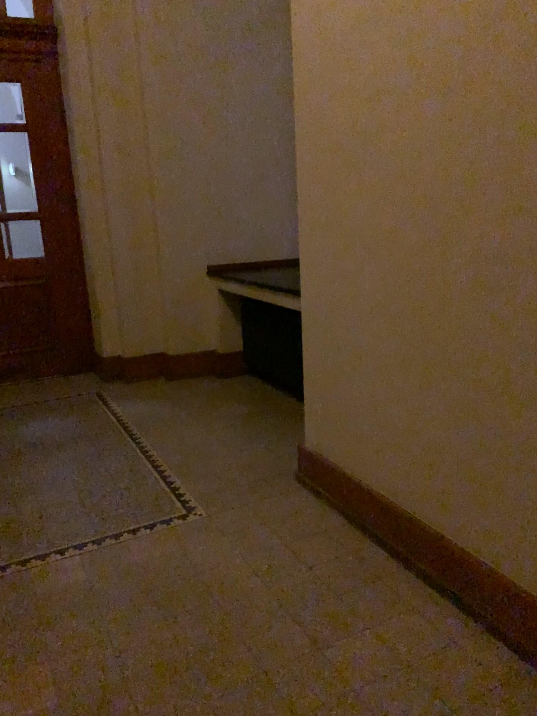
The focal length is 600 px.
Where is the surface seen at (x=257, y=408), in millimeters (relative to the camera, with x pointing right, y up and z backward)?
(-72, -418, -4285)

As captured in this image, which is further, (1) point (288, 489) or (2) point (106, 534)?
(1) point (288, 489)

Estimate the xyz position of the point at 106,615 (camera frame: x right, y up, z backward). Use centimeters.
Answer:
(-58, -96, -216)

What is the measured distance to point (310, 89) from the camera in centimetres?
256

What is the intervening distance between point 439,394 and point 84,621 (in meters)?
1.51

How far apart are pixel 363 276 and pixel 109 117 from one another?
10.3ft

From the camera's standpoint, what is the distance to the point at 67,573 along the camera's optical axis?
2426 millimetres

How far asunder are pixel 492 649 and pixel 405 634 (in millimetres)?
272

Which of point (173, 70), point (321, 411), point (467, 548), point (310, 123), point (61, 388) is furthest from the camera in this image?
point (61, 388)

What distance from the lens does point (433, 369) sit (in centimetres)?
212

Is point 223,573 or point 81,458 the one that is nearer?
point 223,573

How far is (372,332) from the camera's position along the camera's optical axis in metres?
2.42

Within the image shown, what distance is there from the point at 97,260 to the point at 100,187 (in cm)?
58

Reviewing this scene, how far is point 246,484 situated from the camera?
3.15 meters

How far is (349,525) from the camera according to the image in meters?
2.68

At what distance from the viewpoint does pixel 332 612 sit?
2121mm

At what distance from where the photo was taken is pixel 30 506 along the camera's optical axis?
9.80 feet

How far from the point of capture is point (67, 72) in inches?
180

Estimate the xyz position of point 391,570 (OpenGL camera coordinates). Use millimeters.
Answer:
(487, -863, -2336)

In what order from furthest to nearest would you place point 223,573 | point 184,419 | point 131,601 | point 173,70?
point 173,70 > point 184,419 > point 223,573 > point 131,601

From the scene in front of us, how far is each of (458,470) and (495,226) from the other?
84 cm

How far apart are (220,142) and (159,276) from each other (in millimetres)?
1205

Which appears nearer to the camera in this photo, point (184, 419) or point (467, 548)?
point (467, 548)
